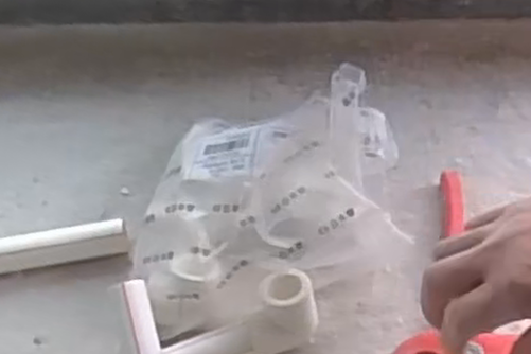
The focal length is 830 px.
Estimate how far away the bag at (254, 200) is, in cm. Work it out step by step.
Edge pixels: (130, 251), (397, 152)
Real span ≈ 20.2 cm
Span in pixels = √((397 − 130)² + (251 − 152)²) = 285 px
Depth = focal length × real span ÷ span in pixels = 830 × 20.2 ÷ 285 = 58.8 cm
